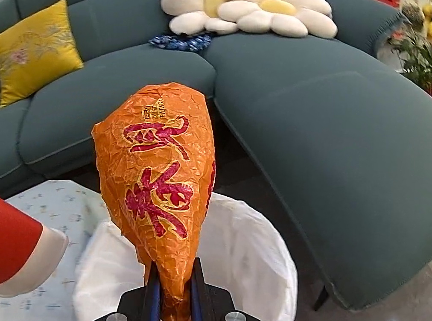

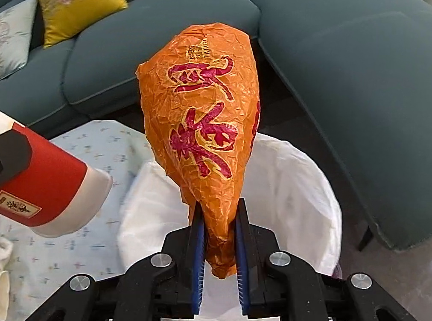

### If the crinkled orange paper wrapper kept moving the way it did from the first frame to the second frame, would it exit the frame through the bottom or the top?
the top

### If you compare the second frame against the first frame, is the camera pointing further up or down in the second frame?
down

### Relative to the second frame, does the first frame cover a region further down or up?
up

